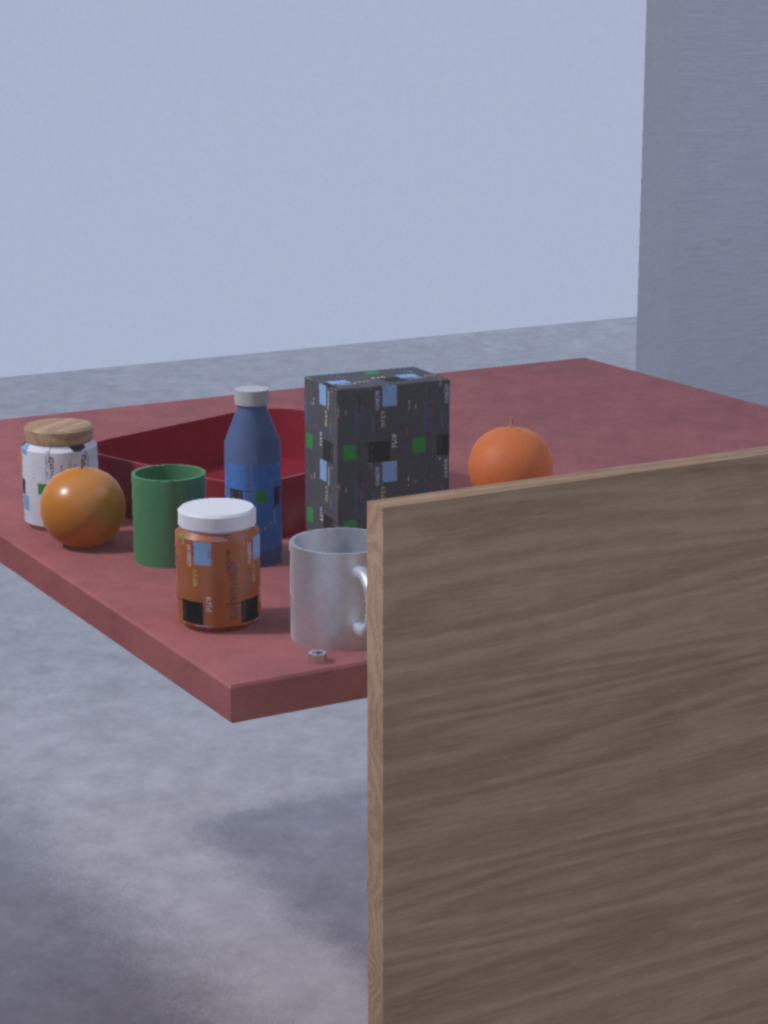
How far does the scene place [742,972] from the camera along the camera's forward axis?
5.003 feet

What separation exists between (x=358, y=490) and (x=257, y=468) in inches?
4.66

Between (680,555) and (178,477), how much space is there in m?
0.621

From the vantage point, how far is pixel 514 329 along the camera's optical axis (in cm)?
733.5

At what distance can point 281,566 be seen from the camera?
73.09 inches

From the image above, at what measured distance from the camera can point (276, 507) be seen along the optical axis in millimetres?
1850

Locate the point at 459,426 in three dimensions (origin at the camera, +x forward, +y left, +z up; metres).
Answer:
(2.433, -0.088, 0.099)

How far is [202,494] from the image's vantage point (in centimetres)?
185.5

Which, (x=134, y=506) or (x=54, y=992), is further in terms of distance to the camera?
(x=54, y=992)

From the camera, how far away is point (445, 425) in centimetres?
177.7

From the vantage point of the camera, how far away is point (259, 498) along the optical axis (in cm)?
183.7

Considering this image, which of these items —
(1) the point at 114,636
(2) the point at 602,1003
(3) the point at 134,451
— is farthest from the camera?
(3) the point at 134,451

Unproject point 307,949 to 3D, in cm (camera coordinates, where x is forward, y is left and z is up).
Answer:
(266.5, 9.7, -55.7)

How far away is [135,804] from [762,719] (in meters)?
1.794

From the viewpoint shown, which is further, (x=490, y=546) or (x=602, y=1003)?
(x=602, y=1003)

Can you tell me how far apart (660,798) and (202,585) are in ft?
1.370

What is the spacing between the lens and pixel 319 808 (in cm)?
311.6
